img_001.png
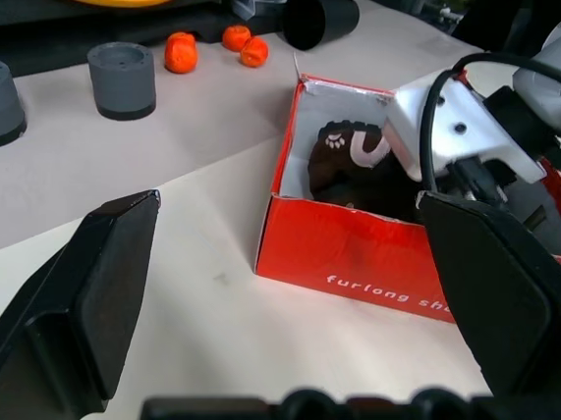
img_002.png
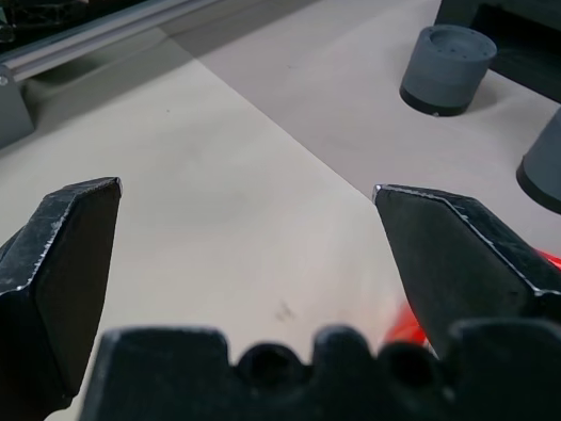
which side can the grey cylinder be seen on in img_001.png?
left
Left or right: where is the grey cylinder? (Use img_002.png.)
right
